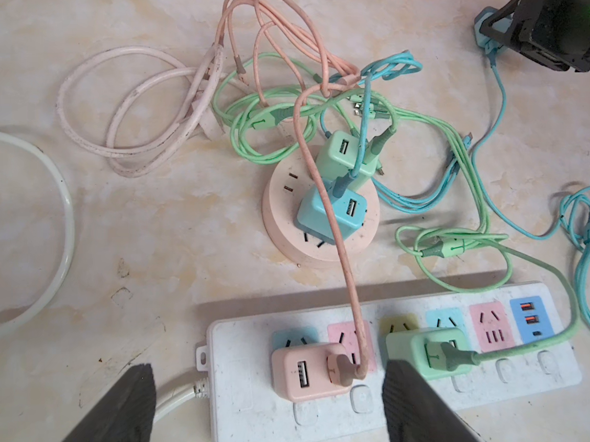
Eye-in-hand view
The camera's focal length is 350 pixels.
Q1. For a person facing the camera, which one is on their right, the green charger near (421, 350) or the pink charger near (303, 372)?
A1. the pink charger

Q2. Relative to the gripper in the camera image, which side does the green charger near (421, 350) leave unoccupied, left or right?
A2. left

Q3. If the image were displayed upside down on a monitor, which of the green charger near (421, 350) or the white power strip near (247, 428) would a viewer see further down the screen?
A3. the green charger

